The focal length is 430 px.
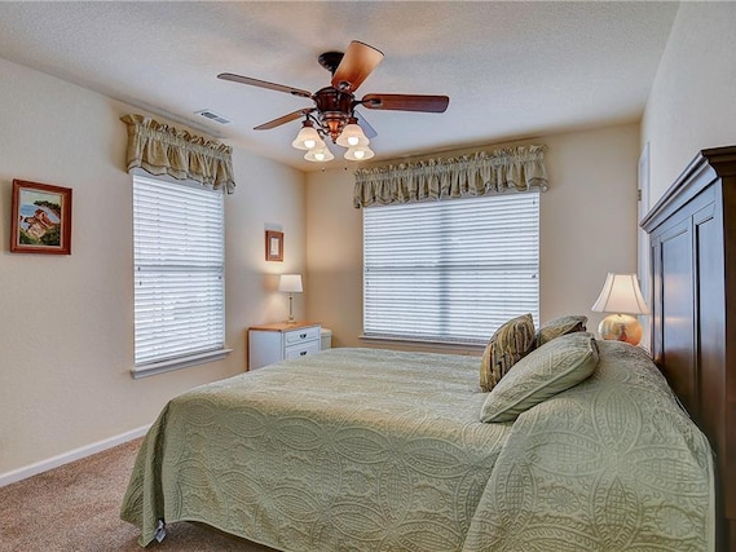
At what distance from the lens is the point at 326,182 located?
5276 millimetres

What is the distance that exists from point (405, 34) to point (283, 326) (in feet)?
10.1

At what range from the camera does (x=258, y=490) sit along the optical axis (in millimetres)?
1828

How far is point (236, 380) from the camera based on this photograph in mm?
2288

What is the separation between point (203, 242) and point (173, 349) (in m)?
1.00

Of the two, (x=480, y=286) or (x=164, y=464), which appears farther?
(x=480, y=286)

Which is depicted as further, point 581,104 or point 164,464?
point 581,104

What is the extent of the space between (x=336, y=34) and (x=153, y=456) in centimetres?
232

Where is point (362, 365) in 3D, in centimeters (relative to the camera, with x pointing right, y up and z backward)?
(-3, -55, -268)

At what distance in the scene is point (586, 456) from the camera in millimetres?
1269

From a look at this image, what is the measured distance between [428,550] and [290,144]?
12.0 feet

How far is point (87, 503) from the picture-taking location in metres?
2.42

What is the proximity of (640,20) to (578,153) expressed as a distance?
6.08 feet

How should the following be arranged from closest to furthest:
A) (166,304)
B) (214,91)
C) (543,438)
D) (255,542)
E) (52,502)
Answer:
(543,438)
(255,542)
(52,502)
(214,91)
(166,304)

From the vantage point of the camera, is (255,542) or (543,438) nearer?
(543,438)

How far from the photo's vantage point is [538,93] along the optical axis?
3.12 meters

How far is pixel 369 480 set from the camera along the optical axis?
5.35ft

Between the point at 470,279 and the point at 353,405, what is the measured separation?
2.92 m

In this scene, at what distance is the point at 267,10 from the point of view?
2.12 m

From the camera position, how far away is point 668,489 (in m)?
1.15

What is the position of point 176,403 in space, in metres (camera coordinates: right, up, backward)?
(-0.91, -0.61, -2.06)

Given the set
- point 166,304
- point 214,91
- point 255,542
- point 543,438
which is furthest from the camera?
point 166,304

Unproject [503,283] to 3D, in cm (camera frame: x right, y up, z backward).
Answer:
(135, -8, -431)
